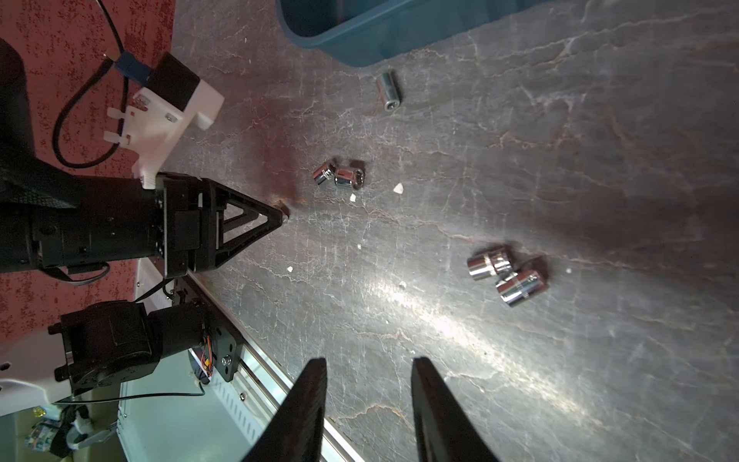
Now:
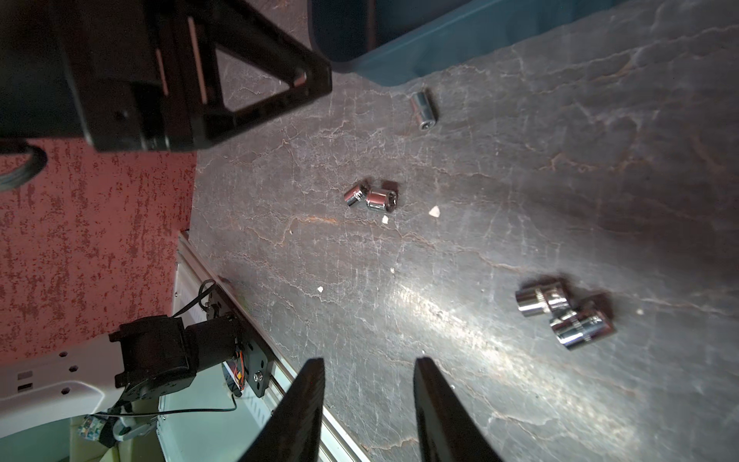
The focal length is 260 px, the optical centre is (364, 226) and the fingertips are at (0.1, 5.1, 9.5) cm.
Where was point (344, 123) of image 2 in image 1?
[314, 104]
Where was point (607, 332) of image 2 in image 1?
[541, 288]
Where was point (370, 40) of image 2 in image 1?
[338, 14]
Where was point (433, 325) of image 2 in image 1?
[397, 296]
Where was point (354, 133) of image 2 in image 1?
[323, 113]
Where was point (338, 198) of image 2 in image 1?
[308, 177]
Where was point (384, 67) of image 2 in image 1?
[351, 46]
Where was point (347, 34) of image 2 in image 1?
[316, 8]
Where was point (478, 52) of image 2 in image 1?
[439, 37]
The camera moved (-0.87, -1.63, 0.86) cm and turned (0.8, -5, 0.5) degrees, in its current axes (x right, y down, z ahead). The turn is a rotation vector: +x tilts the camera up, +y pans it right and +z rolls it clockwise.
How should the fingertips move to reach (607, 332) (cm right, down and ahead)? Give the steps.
Same point in image 1: (541, 288)
Lens distortion: small
Corrected for the turn = (541, 288) rotated by (-0.8, 5, -0.5) degrees = (578, 294)
Disparity in y = 294 - 332 = -38 px
Pixels from centre = 294 - 226 = 68 px
Depth = (focal length * move down - pixels from centre * move ahead) / disparity = (260 * (-1.63) - 68 * 0.86) / (-38) = (-423.8 - 58.48) / (-38) = -482.28 / (-38) = 12.7 cm
Right of the camera: about 12.0 cm
Down from the camera: about 4.9 cm
From the fingertips = (right, down, depth) - fingertips = (12.0, 4.9, 12.7) - (0.1, 5.1, 9.5) = (11.9, -0.2, 3.2) cm
Between the fingers? no
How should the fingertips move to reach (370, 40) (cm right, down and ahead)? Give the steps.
Same point in image 1: (338, 14)
Lens distortion: small, but non-square pixels can throw off triangulation
Depth by eye: about 23.9 cm
Right of the camera: about 0.5 cm
Down from the camera: about -16.0 cm
From the fingertips = (right, down, depth) - fingertips = (0.5, -16.0, 23.9) - (0.1, 5.1, 9.5) = (0.4, -21.1, 14.4) cm
Between the fingers? no
